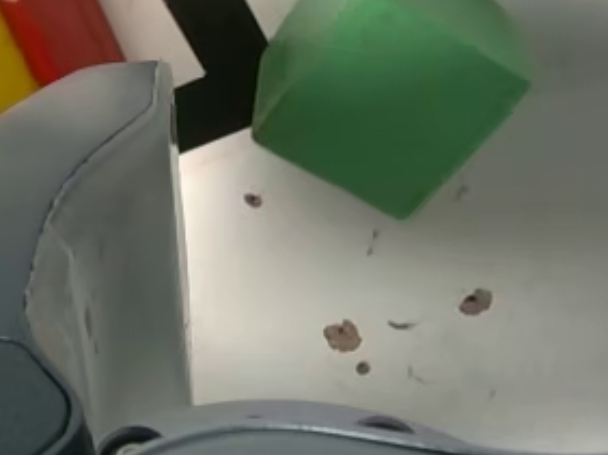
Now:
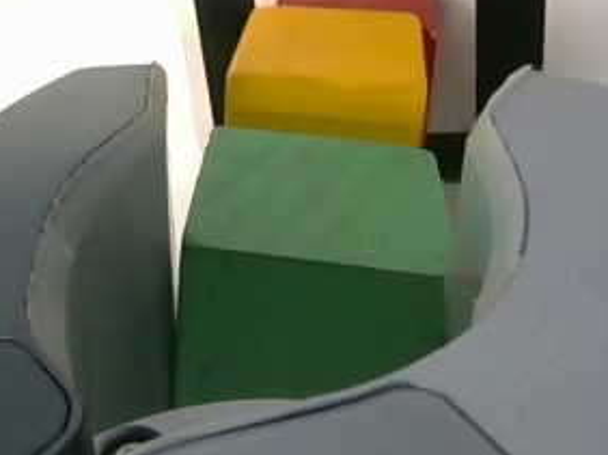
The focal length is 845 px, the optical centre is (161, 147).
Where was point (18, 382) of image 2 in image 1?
on the gripper
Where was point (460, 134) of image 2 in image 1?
[191, 82]
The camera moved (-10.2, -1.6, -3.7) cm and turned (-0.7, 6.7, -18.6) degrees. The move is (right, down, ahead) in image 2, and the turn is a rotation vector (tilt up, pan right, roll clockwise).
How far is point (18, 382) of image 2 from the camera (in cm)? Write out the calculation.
Same point in image 1: it moves with the camera, so can't triangulate
Depth: about 7.3 cm
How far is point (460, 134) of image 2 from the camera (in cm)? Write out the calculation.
Same point in image 1: (191, 82)
Lens distortion: small
With the camera's turn undone = (191, 82) rotated by (0.7, -6.7, 18.6) degrees = (115, 69)
Parallax in x = 115 - 460 = -345 px
Pixels from centre = 115 - 161 = -46 px
Depth = (focal length * move right - pixels from centre * move ahead) / parallax = (845 * (-10.2) - (-46) * (-3.7)) / (-345) = (-8619 - 170.2) / (-345) = -8789.2 / (-345) = 25.5 cm
